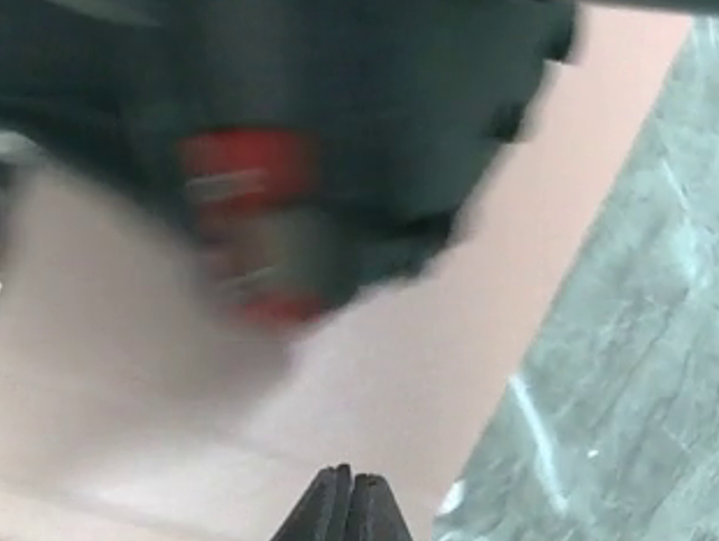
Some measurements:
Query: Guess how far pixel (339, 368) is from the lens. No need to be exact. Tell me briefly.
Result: From the lens, pixel (339, 368) is about 18 centimetres away.
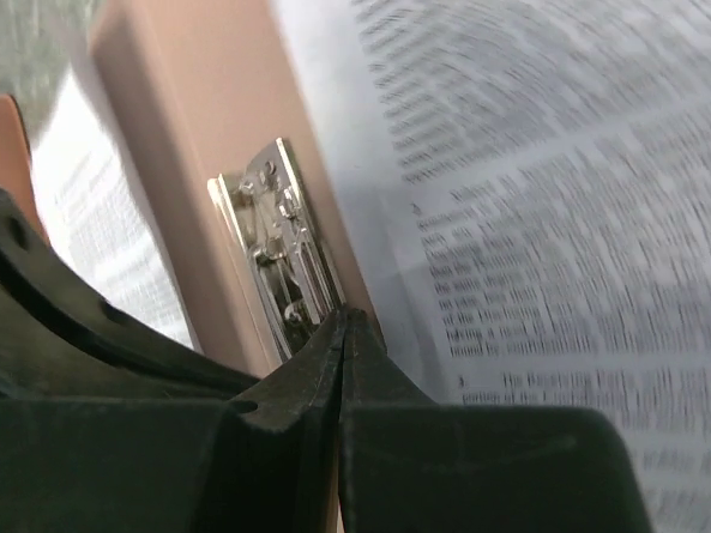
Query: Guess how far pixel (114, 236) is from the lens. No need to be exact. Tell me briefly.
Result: From the lens, pixel (114, 236) is about 27 centimetres away.
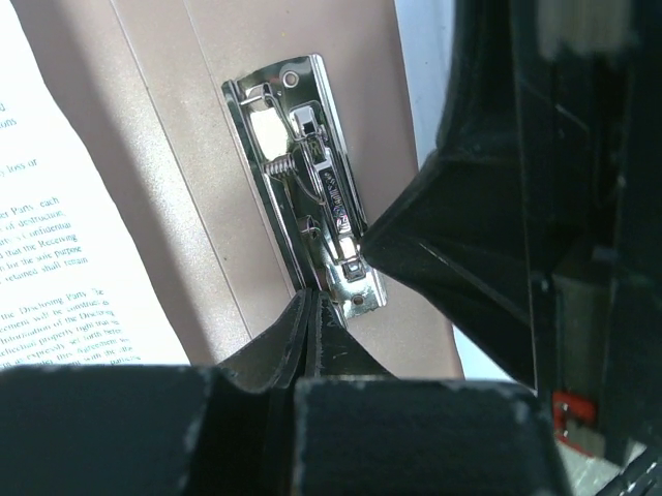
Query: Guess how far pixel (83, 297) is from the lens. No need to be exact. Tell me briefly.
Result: From the lens, pixel (83, 297) is about 15 centimetres away.
